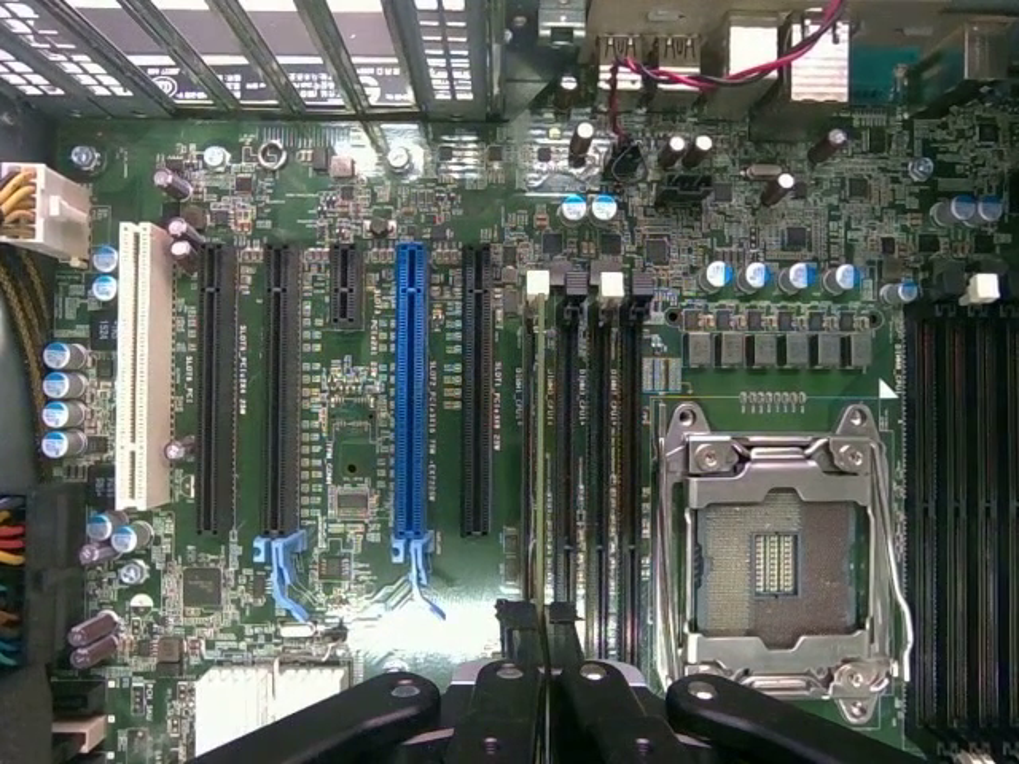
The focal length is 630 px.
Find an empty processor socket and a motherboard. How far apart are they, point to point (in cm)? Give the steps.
Empty processor socket: at (776, 549), depth ≈ 19.9 cm
Motherboard: at (368, 637), depth ≈ 19.8 cm
Difference across the image ≈ 13.3 cm
Depth difference = 19.9 − 19.8 = 0.1 cm
Distance = √(difference across the image² + depth difference²) = √(13.3² + 0.1²) = 13.3 cm
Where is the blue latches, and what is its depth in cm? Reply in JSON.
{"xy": [419, 559], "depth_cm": 19.0}
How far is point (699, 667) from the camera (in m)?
0.195
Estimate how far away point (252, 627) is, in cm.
19.8
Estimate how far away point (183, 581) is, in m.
0.197
